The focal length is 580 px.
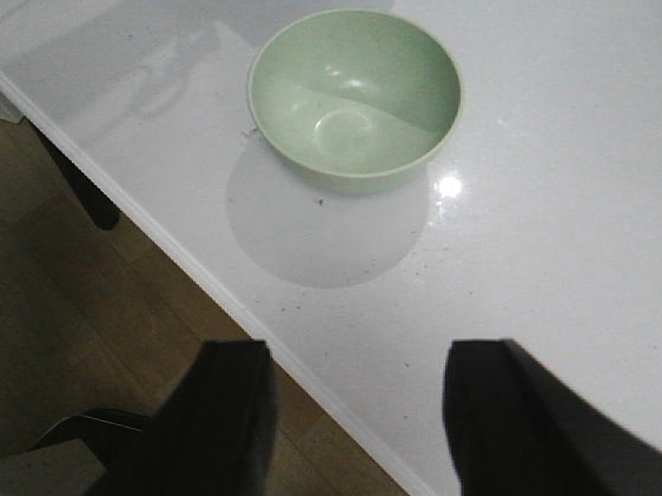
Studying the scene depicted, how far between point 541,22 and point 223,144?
0.276 meters

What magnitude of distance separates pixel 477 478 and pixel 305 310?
0.272 meters

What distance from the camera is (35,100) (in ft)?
1.385

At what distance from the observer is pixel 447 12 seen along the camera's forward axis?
46.8 cm

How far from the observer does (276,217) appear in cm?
38.3

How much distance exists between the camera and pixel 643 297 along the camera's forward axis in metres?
0.362

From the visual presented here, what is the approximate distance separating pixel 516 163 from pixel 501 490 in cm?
35.8

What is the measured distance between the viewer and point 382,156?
40.4 cm

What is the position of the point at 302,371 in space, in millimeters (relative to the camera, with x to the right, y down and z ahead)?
(-17, 72, 341)

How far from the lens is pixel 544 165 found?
40.4 cm

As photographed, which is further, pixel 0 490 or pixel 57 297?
pixel 57 297

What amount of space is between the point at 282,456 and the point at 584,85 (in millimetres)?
824

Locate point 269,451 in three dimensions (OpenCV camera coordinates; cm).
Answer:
(-1.1, 3.6, 10.6)

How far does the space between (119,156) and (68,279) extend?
895 mm

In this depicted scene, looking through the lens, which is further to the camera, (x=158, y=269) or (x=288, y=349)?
(x=158, y=269)

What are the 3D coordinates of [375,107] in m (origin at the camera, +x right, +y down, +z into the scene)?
(0.032, -0.103, 0.421)

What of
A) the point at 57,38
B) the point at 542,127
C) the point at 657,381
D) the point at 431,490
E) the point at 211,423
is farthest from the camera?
the point at 57,38

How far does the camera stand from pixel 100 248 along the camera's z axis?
1232 millimetres

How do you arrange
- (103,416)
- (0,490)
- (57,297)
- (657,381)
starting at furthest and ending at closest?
(57,297) > (103,416) > (0,490) > (657,381)

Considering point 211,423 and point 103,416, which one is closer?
point 211,423

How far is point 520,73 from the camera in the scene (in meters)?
0.441

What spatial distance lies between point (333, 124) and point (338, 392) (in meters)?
0.189

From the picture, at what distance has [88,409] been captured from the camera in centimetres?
109.4
